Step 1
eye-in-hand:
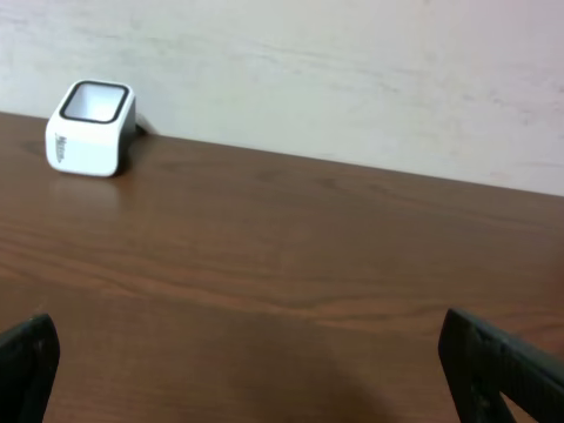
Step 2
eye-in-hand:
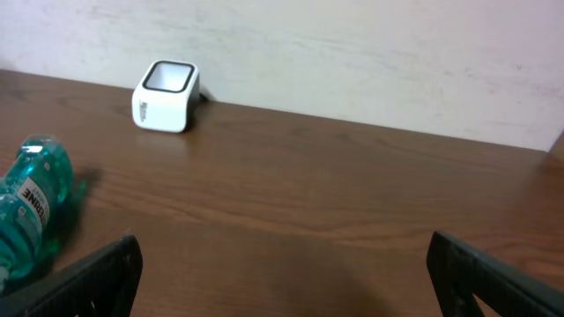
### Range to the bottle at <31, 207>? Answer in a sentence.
From the viewpoint of this photo, the bottle at <31, 207> is 0.241 metres away.

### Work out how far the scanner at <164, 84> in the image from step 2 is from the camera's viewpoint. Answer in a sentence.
The scanner at <164, 84> in the image from step 2 sits 0.466 metres from the camera.

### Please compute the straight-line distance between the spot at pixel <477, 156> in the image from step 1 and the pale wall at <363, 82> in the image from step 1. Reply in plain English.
Straight-line distance, the spot at pixel <477, 156> in the image from step 1 to the pale wall at <363, 82> in the image from step 1: 0.213 metres.

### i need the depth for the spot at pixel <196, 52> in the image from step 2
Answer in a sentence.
Measured from the camera, the spot at pixel <196, 52> in the image from step 2 is 0.538 metres away.

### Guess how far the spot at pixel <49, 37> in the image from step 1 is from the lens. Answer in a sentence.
The picture puts the spot at pixel <49, 37> in the image from step 1 at a depth of 0.492 metres.

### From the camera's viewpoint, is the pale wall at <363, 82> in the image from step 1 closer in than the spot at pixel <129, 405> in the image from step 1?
No

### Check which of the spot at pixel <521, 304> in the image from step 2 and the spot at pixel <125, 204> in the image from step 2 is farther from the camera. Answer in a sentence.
Of the spot at pixel <521, 304> in the image from step 2 and the spot at pixel <125, 204> in the image from step 2, the one farther from the camera is the spot at pixel <125, 204> in the image from step 2.

